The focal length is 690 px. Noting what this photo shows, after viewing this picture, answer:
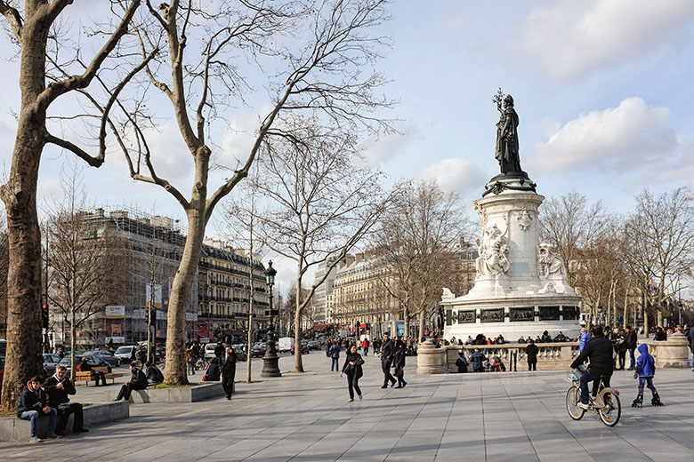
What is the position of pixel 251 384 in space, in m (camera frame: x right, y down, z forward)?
(-3.36, 5.39, 24.30)

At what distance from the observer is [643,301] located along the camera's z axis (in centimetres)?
7175

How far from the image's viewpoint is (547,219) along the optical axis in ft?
204

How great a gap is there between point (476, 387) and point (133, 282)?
180 ft

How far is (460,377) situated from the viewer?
937 inches

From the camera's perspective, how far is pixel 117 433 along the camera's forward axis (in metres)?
12.2

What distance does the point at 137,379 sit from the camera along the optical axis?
1706 cm

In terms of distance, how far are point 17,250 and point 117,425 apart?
12.5ft

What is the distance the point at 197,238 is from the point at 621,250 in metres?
55.2

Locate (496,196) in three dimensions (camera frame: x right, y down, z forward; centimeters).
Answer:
(808, -185, 3725)

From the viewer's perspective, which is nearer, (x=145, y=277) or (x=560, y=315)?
(x=560, y=315)

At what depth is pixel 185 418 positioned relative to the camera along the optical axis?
1395 centimetres

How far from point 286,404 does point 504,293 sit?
2127 cm

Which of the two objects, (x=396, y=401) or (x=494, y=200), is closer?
(x=396, y=401)

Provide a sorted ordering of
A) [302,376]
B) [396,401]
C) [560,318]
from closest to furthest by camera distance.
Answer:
[396,401], [302,376], [560,318]

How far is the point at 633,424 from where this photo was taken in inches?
442

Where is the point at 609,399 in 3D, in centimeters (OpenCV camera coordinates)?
(415, 267, 1094)

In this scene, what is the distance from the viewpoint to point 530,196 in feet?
122

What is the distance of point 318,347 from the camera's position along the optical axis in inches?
3115

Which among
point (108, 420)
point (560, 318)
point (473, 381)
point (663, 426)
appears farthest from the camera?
point (560, 318)

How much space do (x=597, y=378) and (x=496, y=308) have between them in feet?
79.1

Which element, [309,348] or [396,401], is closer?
[396,401]

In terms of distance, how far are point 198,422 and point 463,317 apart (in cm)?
2484
